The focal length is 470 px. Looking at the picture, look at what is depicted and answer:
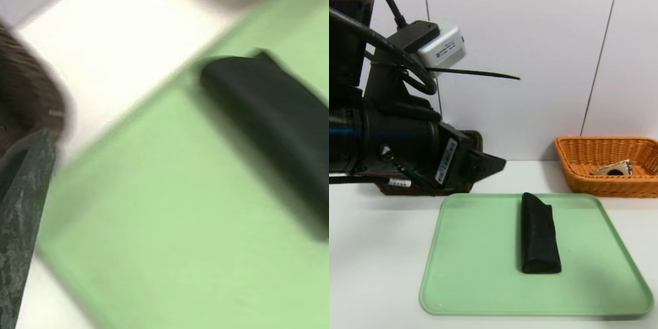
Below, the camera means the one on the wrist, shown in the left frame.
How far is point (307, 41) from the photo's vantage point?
42.8 centimetres

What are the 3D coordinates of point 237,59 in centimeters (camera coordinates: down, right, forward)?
(-8.9, 6.2, 39.1)

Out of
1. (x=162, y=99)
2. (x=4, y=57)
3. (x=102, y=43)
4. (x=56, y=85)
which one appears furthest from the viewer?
(x=102, y=43)

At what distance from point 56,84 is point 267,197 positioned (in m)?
0.186

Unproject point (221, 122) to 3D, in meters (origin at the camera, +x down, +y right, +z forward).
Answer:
(-0.037, 0.051, 0.409)

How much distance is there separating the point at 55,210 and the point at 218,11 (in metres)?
0.248

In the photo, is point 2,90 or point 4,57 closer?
point 4,57

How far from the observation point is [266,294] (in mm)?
348

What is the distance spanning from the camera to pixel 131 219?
0.387 metres

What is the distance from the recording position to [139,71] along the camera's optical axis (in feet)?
1.460

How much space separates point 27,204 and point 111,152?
0.311 metres

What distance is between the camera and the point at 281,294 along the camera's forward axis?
0.347m

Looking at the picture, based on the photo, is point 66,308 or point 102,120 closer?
point 66,308

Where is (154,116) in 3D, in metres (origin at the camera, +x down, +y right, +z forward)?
(-0.044, -0.008, 0.421)

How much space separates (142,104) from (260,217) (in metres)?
0.145

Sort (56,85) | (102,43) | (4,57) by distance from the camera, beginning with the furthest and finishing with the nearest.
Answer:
(102,43) → (4,57) → (56,85)

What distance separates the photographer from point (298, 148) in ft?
1.142

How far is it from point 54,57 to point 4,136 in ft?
0.316

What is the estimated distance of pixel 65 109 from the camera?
32.6cm

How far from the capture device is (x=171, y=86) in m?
0.427

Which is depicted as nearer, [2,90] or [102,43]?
[2,90]

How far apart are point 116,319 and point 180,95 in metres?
0.199

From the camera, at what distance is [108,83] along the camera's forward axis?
0.446m
